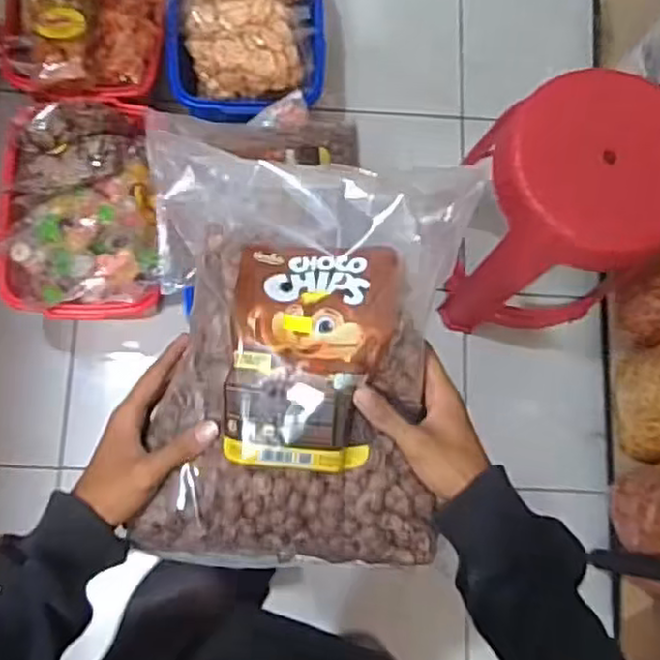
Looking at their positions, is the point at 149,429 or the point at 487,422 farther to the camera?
the point at 487,422

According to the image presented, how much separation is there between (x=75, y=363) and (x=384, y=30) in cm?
111.5

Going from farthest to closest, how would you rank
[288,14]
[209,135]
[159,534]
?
[288,14], [209,135], [159,534]

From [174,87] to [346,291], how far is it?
1.006 m

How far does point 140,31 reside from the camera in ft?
4.383

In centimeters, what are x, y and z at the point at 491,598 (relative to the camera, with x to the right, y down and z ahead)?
(11.1, 18.6, 50.6)

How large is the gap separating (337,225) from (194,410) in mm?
181

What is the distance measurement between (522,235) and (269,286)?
743 millimetres

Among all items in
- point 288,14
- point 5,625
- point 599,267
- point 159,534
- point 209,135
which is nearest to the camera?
point 5,625

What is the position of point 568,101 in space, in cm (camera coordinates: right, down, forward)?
(35.7, -34.4, 110.5)

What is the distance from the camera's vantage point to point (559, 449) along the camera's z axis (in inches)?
68.45

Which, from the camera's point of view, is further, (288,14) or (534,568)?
(288,14)

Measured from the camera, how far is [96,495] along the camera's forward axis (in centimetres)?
51.9

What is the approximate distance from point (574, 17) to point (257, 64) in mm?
853

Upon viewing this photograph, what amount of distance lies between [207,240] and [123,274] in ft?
2.521

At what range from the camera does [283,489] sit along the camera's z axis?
514 mm

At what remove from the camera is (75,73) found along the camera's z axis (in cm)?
131.1

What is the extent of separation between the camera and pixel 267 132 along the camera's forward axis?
1.152 meters

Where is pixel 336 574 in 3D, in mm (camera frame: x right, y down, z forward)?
(11, 494, 1455)

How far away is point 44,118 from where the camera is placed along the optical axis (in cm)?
125.6

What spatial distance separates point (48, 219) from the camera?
49.88 inches

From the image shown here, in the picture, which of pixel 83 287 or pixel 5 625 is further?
pixel 83 287

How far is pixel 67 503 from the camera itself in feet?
1.735
